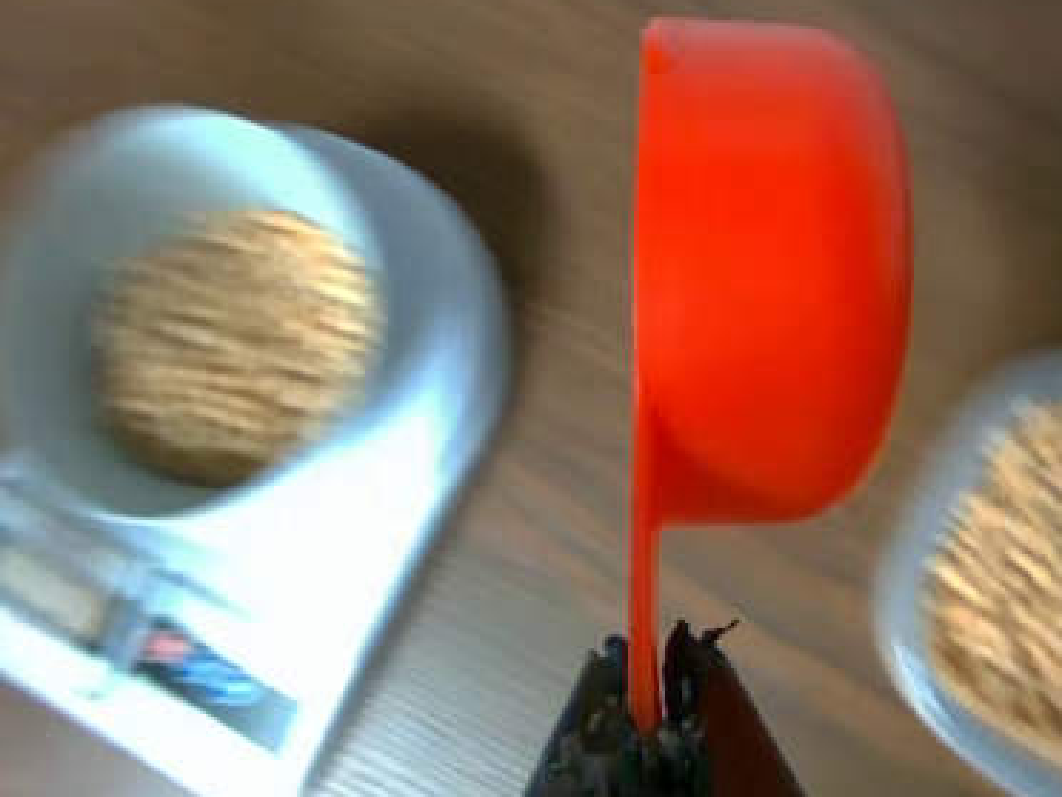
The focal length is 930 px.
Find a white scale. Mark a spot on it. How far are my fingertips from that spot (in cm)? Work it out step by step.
Where the fingertips would meet: pixel (628, 741), depth ≈ 9.5 cm
White scale: pixel (178, 615), depth ≈ 31.5 cm
Forward = object depth − fingertip depth = 31.5 − 9.5 = 22.0 cm
Right of the fingertips ≈ -15.4 cm
Down from the fingertips ≈ 3.9 cm
Total distance = √(forward² + right² + down²) = √(22.0² + (-15.4)² + 3.9²) = 27.1 cm
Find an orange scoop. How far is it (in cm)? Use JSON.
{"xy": [769, 158], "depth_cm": 9.9}
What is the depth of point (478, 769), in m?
0.319
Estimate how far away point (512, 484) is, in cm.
32.8
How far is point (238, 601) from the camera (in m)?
0.312
